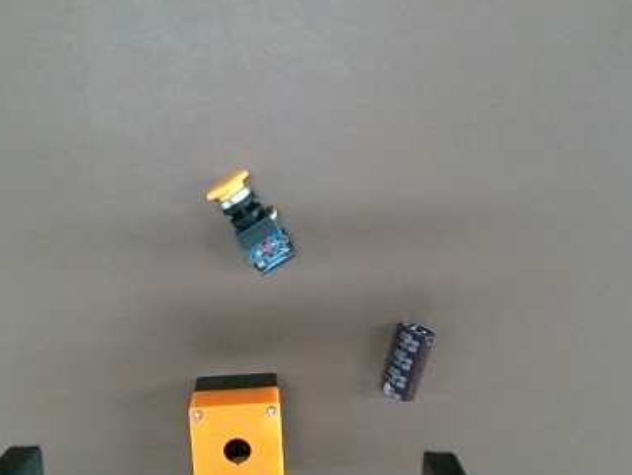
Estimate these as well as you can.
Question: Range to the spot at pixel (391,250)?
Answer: about 21.7 in

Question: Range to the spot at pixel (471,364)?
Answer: about 22.7 in

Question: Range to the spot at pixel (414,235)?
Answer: about 21.7 in

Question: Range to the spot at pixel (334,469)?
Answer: about 23.1 in

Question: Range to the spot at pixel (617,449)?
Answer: about 23.8 in

